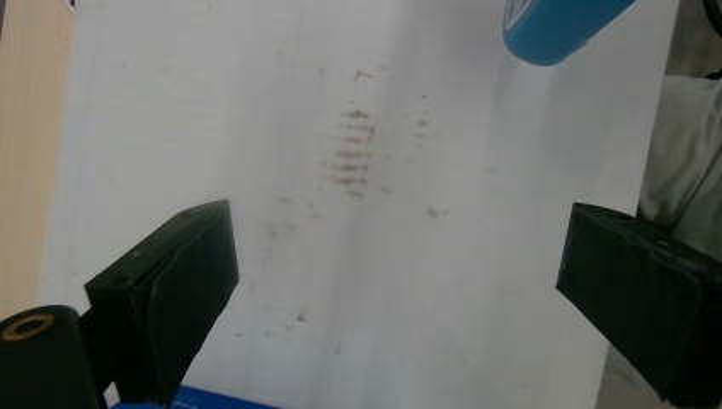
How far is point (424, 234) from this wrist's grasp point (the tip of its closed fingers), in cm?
20.4

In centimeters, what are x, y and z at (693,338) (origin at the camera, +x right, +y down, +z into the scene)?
(5.4, 2.2, 6.0)

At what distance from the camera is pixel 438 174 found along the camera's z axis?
31.0cm

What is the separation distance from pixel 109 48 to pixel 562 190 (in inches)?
16.15

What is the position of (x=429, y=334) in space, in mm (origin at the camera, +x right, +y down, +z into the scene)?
(58, 110, 314)

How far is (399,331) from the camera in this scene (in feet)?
1.03

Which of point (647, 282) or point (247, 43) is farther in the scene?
point (247, 43)

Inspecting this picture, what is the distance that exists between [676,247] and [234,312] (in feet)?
1.05

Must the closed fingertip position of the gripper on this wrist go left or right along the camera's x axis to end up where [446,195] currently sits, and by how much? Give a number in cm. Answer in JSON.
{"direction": "right", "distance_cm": 6.2}

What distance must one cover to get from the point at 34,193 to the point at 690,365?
1.485 feet

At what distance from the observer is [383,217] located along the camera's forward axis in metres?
0.31

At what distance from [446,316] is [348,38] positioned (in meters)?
0.25

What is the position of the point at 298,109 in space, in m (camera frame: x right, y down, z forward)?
(-0.054, -0.081, 0.316)

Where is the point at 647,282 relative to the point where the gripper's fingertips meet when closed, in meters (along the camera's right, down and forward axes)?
(0.044, 0.007, -0.045)

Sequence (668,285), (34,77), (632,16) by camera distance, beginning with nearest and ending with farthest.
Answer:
(668,285), (632,16), (34,77)

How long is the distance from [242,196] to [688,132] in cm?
48.0

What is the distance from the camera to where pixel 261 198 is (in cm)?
32.0

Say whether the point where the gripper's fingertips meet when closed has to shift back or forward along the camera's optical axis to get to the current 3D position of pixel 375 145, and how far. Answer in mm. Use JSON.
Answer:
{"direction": "forward", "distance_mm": 199}

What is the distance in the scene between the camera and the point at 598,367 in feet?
1.00

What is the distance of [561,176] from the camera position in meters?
0.30

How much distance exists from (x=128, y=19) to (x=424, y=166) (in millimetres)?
290

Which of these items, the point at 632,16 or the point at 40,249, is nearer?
the point at 632,16

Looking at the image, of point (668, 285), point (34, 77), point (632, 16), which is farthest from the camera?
point (34, 77)

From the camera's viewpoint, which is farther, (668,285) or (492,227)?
(492,227)

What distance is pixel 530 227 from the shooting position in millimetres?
307

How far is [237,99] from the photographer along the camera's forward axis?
0.32 meters

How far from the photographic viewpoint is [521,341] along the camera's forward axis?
1.015 feet
